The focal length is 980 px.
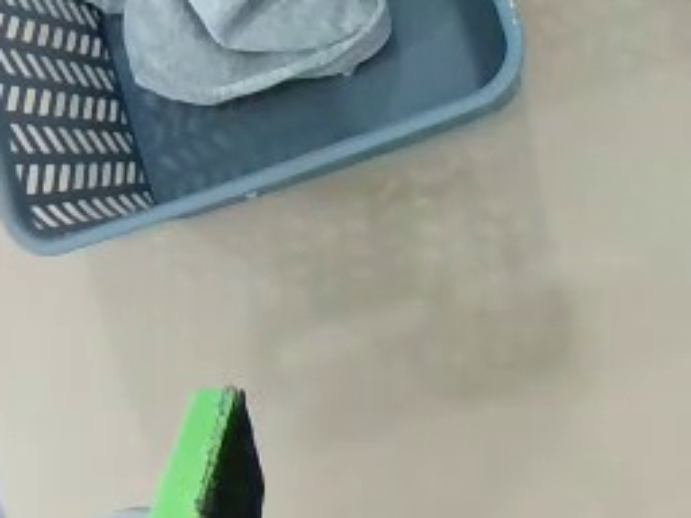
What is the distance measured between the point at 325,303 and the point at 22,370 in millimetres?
187

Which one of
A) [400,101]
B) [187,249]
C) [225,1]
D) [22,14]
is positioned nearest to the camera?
[225,1]

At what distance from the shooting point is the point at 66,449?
0.538 m

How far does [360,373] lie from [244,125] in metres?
0.138

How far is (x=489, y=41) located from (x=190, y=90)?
0.144m

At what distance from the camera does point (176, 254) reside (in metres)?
0.510

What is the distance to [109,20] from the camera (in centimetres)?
50.7

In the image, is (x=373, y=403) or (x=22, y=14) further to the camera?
(x=373, y=403)

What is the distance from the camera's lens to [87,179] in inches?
17.82

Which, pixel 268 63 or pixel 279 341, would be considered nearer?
pixel 268 63

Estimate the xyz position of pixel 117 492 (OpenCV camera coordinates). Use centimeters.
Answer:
(-12.8, 13.3, 53.1)

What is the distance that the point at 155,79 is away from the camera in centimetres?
45.5

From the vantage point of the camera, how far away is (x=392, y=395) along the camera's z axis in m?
0.485

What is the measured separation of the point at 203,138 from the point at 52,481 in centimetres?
22.0

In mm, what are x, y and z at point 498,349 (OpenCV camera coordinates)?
(73, 45, 470)

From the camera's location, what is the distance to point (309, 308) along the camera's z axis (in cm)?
49.3

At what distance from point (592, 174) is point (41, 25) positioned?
273mm

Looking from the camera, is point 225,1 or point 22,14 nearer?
point 225,1

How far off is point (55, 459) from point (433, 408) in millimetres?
222

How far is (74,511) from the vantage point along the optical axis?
21.25 inches

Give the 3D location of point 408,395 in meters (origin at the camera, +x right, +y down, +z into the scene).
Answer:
(0.031, 0.068, 0.483)

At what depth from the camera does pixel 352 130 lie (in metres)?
0.476

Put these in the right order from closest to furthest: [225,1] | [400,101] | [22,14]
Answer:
[225,1] → [22,14] → [400,101]
